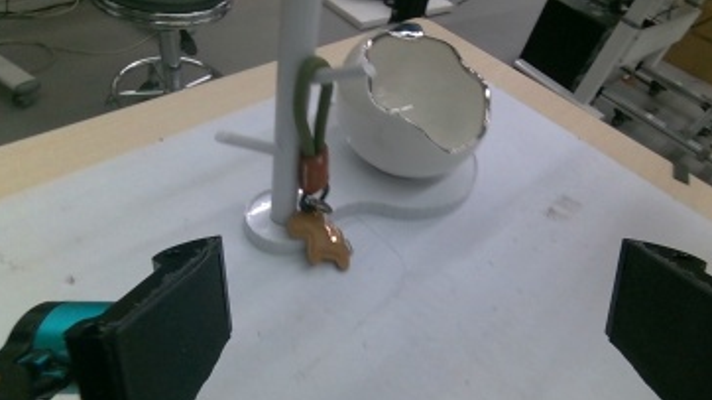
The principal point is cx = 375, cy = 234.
1. Estimate the offset from the camera to the keychain in mm, expressed along x right, y up, z backward.
-49, 5, -319
